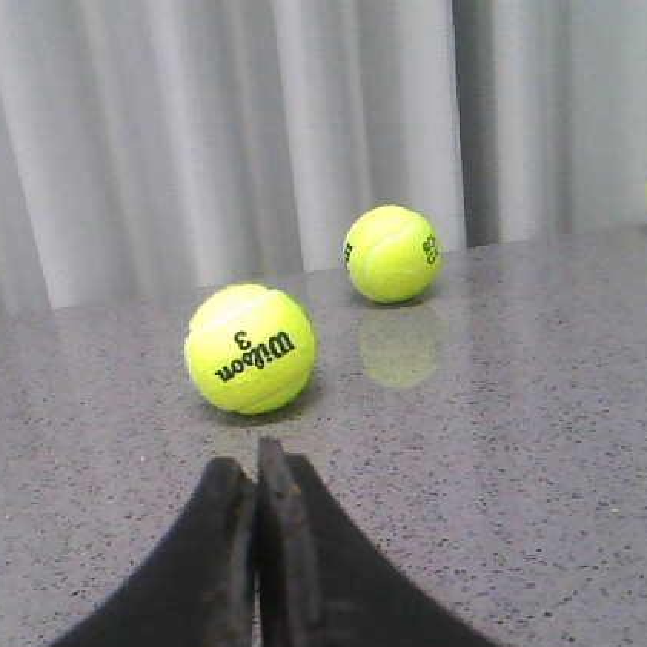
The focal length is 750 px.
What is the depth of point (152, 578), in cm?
8.1
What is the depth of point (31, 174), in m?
0.632
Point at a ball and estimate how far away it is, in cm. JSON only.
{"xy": [249, 346], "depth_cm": 36.6}
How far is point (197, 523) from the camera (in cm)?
9.6
